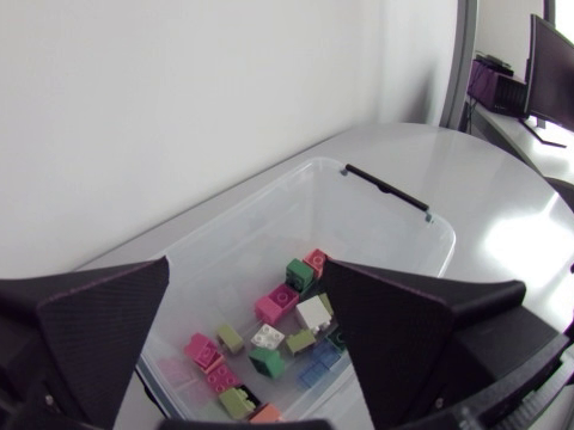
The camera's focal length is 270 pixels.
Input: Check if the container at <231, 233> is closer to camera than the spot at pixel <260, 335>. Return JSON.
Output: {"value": true}
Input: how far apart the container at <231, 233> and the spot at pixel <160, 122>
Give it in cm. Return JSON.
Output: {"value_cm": 25.8}
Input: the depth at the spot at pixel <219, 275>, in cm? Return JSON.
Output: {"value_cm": 27.0}
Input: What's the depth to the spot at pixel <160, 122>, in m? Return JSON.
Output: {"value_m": 0.386}
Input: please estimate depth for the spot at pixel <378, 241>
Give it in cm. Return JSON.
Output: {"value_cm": 31.4}
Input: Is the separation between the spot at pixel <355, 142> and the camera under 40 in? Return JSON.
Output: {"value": true}
